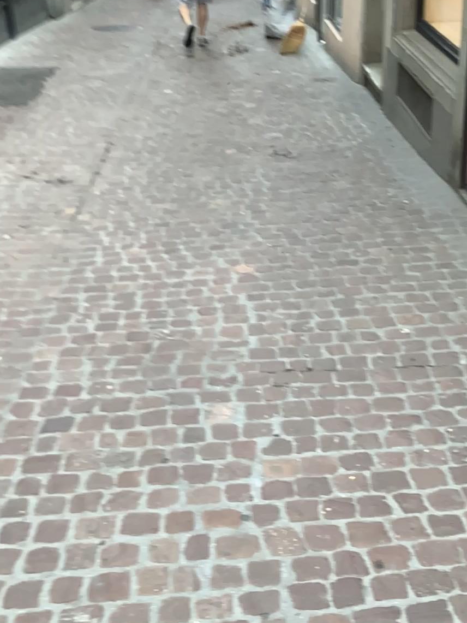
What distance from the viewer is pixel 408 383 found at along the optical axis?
303cm

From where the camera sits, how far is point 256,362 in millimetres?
3220

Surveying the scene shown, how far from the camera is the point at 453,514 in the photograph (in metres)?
2.37

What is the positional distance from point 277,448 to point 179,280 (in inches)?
56.4

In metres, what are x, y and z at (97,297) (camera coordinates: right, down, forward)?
(-0.60, -0.06, 3.86)

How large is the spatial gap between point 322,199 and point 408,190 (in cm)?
49

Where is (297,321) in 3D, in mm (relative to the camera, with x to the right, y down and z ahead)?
(256, 41, 3515)

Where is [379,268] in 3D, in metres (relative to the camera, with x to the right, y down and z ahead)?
(0.66, -0.19, 3.97)

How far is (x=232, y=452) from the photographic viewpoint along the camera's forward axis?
2703mm

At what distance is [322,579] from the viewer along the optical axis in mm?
2178

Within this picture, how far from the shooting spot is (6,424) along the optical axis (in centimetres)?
294

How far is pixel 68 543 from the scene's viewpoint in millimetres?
2362

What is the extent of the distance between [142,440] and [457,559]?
3.44 ft

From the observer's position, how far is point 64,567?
7.47 ft

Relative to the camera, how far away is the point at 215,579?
7.22 feet
